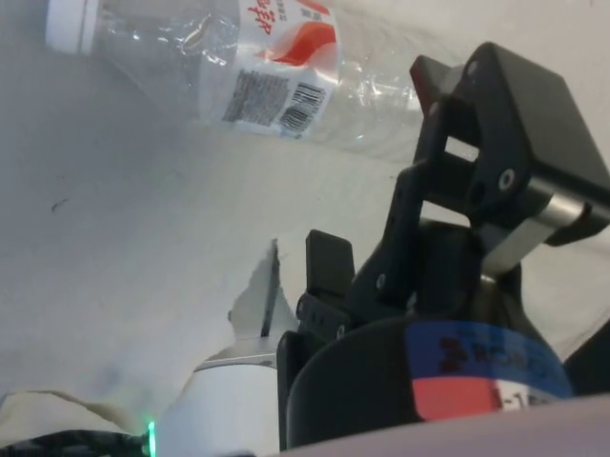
[request] What's the distance between the bottle at (272,67) and the surface at (253,328) (metres)? Roughly is fine.
[reply] 0.35 m
[request] Along the viewing direction, how far away is the bottle at (272,67) (metres)? Roughly is fine.
[reply] 0.25 m
[request] The surface at (362,100) is how far from the camera (metres)? Roughly is fine.
[reply] 0.28 m
[request] Depth estimate for the surface at (88,290), please. Report lengths in metres. Roughly is fine.
[reply] 0.46 m
